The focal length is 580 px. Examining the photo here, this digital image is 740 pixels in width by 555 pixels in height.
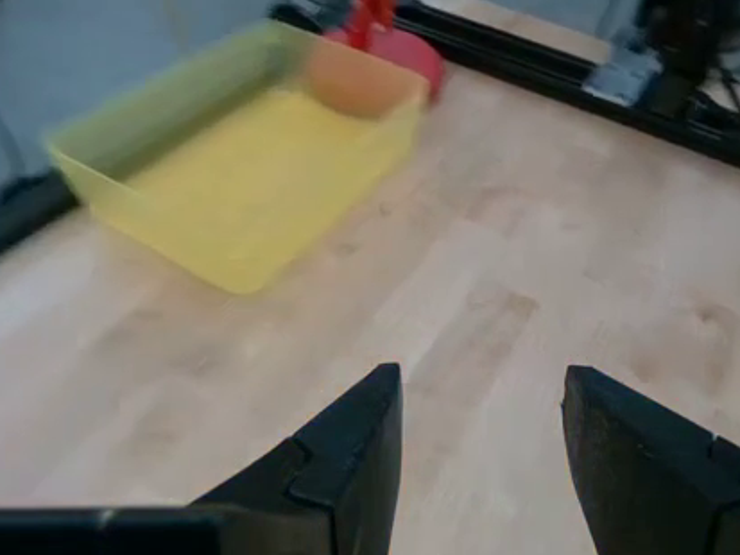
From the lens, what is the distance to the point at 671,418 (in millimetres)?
77

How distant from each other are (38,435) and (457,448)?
24.3cm

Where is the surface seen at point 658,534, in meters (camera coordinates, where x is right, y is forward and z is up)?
(0.035, 0.067, -0.031)

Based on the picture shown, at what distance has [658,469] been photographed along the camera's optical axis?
6.6cm

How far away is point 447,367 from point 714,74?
41.6cm

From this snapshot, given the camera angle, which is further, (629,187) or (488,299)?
(629,187)

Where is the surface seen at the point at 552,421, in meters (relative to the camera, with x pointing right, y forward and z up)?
(0.117, 0.359, -0.092)

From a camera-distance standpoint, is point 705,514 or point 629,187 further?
point 629,187

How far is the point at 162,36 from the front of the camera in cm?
246.4

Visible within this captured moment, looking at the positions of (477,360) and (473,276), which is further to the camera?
(473,276)

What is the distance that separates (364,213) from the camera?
485 mm

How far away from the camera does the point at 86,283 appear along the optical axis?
429mm

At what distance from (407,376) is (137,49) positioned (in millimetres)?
2416

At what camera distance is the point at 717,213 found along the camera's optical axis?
1.639 ft

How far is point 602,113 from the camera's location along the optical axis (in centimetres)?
59.6

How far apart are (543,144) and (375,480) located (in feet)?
1.769

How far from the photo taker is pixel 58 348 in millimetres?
391

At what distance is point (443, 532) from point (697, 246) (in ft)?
1.092

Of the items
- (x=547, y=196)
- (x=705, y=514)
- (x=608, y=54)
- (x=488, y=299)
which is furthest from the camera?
(x=608, y=54)

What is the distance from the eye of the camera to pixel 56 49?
7.737 feet

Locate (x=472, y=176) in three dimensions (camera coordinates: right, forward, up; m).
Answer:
(0.094, 0.524, 0.092)

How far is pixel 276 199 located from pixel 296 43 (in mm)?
178

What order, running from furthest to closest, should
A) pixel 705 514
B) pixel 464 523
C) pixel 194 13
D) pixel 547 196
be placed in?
pixel 194 13
pixel 547 196
pixel 464 523
pixel 705 514
